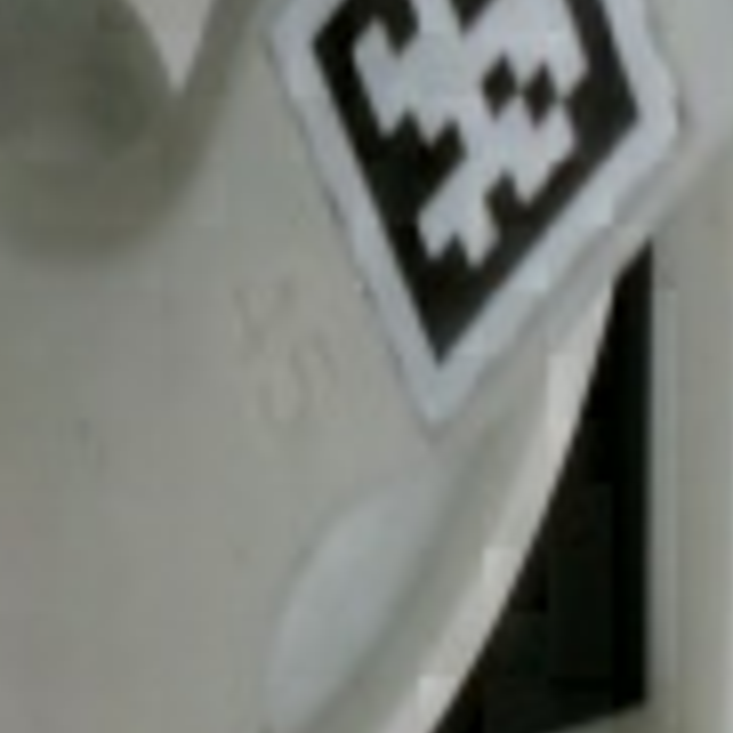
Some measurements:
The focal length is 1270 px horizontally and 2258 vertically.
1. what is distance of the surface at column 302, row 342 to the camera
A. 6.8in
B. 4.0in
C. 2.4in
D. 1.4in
B.
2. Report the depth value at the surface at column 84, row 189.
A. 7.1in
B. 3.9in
B.
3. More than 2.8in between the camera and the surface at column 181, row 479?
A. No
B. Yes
B.
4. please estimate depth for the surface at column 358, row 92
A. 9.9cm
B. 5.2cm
A.
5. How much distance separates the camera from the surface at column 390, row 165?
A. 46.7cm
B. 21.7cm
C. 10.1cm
C.
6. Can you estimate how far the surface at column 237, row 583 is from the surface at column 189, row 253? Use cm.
1.7cm
